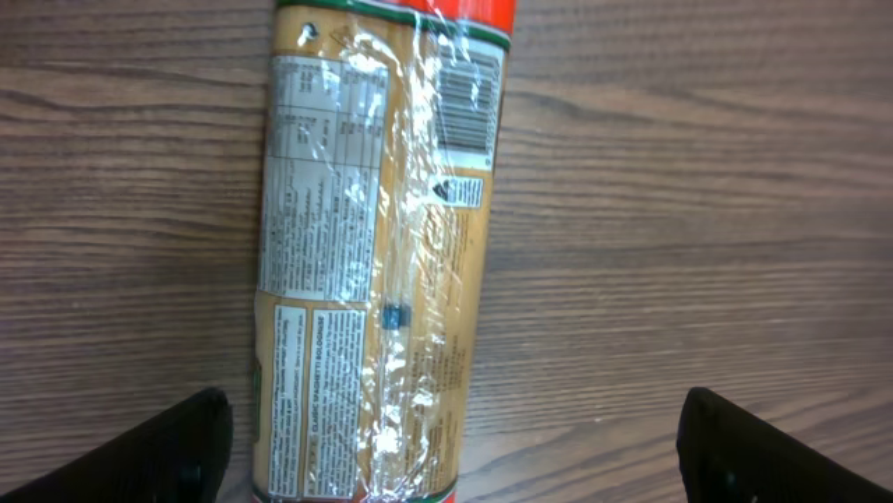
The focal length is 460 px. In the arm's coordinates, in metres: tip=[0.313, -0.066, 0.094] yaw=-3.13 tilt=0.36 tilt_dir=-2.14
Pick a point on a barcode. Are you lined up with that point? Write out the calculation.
Barcode: pixel (468, 104)
Spot straight below the gripper: (404, 313)
Offset right in the picture ≈ 0.023 m
Offset up in the picture ≈ 0.075 m
Picture right, in the arm's axes = (cos(yaw), sin(yaw)) = (cos(-3.13), sin(-3.13)) = (-1.000, -0.012)
Picture up, in the arm's axes = (-sin(yaw), cos(yaw)) = (0.012, -1.000)
Move = offset right × picture right + offset up × picture up = 0.023 × (-1.000, -0.012) + 0.075 × (0.012, -1.000) = (-0.022, -0.075) m
Target = tip + move = (0.313, -0.066) + (-0.022, -0.075) = (0.291, -0.141) m
Length of the move = √((-0.022)² + (-0.075)²) = 0.078 m
Lined up (within 0.02 m)? 0.078 ≥ 0.02, so no
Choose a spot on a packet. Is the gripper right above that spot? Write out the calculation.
Packet: pixel (370, 252)
Spot straight below the gripper: (404, 313)
Offset right in the picture ≈ -0.012 m
Offset up in the picture ≈ 0.023 m
Picture right, in the arm's axes = (cos(yaw), sin(yaw)) = (cos(-3.13), sin(-3.13)) = (-1.000, -0.012)
Picture up, in the arm's axes = (-sin(yaw), cos(yaw)) = (0.012, -1.000)
Move = offset right × picture right + offset up × picture up = -0.012 × (-1.000, -0.012) + 0.023 × (0.012, -1.000) = (0.012, -0.023) m
Target = tip + move = (0.313, -0.066) + (0.012, -0.023) = (0.325, -0.089) m
Length of the move = √(0.012² + (-0.023)²) = 0.026 m
Lined up (within 0.02 m)? 0.026 ≥ 0.02, so no
